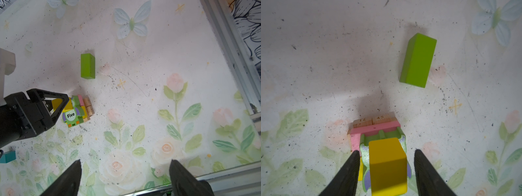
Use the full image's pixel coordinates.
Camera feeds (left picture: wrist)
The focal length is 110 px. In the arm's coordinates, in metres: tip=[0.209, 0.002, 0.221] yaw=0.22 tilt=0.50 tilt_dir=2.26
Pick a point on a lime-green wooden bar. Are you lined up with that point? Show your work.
Lime-green wooden bar: at (88, 66)
Going straight down, the gripper lands at: (143, 121)
Gap right in the image ≈ -0.148 m
Gap up in the image ≈ 0.142 m
Image right, in the arm's axes = (cos(yaw), sin(yaw)) = (cos(0.22), sin(0.22)) = (0.976, 0.218)
Image up, in the arm's axes = (-sin(yaw), cos(yaw)) = (-0.218, 0.976)
Move = gap right * image right + gap up * image up = -0.148 * (0.976, 0.218) + 0.142 * (-0.218, 0.976) = (-0.175, 0.106) m
New position = tip + move = (0.209, 0.002) + (-0.175, 0.106) = (0.034, 0.108) m
Distance to move = sqrt((-0.175)^2 + 0.106^2) = 0.205 m
Lined up (within 0.02 m)? 0.205 >= 0.02, so no
